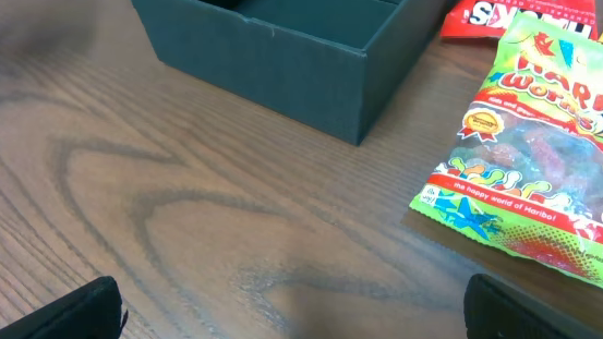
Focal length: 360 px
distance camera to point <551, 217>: 19.4 cm
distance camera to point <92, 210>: 23.7 cm
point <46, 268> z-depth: 21.4 cm
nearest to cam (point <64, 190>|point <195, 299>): point <195, 299>
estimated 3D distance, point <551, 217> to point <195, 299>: 20.1 cm
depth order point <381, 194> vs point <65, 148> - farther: point <65, 148>
